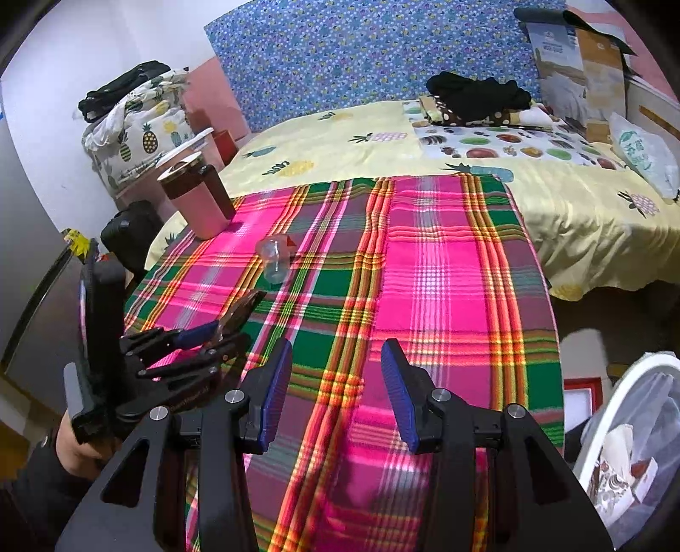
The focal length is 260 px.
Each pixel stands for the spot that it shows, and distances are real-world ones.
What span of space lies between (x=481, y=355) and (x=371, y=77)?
1322 mm

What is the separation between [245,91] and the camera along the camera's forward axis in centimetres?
112.4

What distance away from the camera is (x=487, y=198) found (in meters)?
0.288

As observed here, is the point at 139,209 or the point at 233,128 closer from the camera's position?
the point at 139,209

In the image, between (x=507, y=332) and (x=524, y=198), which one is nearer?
(x=507, y=332)

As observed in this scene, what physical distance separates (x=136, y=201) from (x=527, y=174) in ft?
4.815

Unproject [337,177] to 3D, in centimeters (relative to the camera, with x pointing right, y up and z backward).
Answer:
(1.0, 25.5, -60.1)

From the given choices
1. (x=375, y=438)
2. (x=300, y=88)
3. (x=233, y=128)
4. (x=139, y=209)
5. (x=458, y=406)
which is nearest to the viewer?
(x=458, y=406)

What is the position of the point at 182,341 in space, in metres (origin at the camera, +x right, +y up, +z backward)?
(-0.143, -0.056, -0.216)

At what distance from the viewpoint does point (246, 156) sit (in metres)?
1.007

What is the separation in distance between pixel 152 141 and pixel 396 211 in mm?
1043

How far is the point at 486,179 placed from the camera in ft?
1.018

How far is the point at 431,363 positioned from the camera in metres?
0.178

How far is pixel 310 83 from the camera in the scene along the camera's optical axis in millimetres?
1057

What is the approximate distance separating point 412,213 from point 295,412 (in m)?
0.253

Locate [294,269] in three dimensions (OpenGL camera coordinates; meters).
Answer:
(-0.043, 0.015, -0.291)

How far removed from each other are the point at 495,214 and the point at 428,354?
0.659 ft

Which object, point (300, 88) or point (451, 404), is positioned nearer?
point (451, 404)

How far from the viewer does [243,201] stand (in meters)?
0.463

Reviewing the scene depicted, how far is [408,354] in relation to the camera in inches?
7.45

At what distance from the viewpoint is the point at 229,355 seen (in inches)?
8.08

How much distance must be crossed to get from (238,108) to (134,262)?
3.360ft

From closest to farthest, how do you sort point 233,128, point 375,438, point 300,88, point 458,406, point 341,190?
1. point 458,406
2. point 375,438
3. point 341,190
4. point 300,88
5. point 233,128
